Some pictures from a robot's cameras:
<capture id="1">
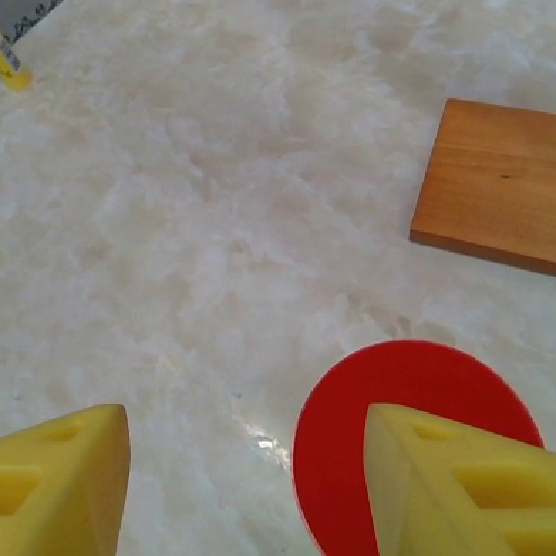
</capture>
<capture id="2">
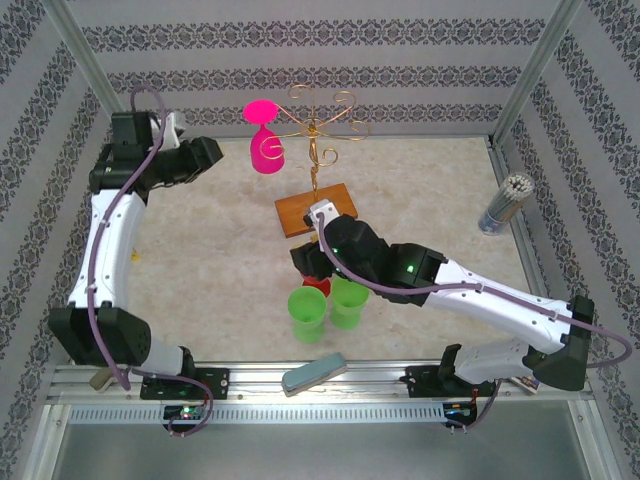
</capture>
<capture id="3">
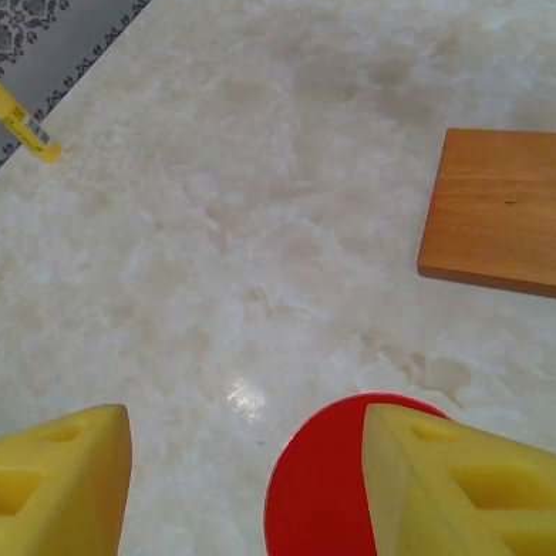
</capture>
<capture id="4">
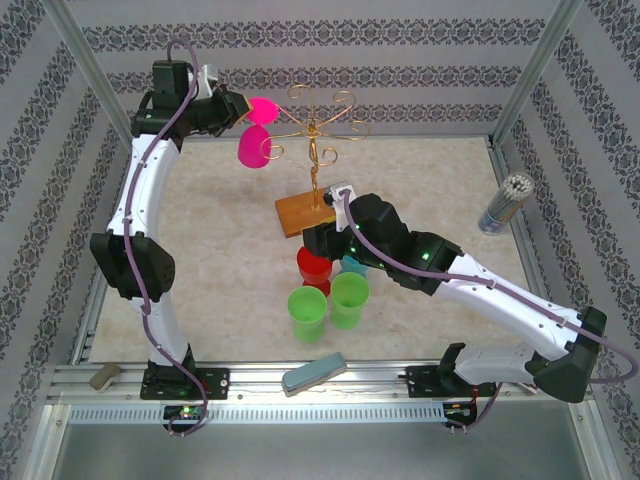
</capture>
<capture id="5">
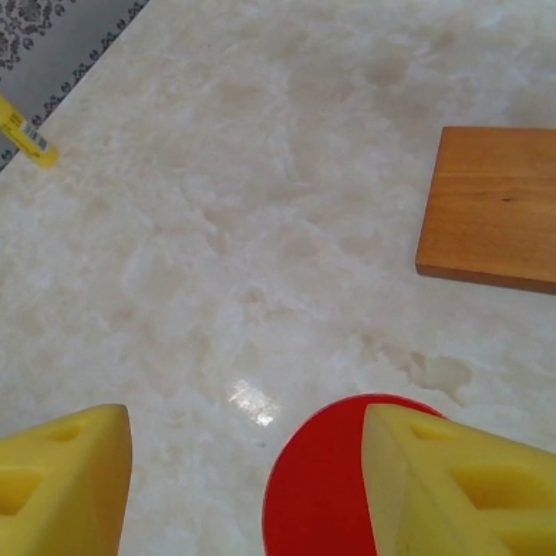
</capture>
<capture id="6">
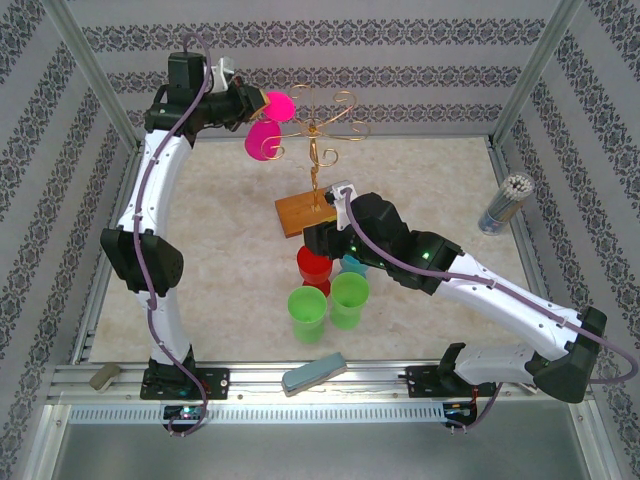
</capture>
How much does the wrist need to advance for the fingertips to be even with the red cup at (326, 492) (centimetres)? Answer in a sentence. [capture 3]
Along the tool axis, the red cup at (326, 492) sits beyond the tool tip by 7.2 centimeters.

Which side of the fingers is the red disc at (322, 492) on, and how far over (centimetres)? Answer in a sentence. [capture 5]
The TCP must translate sideways to align with the red disc at (322, 492), by 2.9 centimeters to the right.

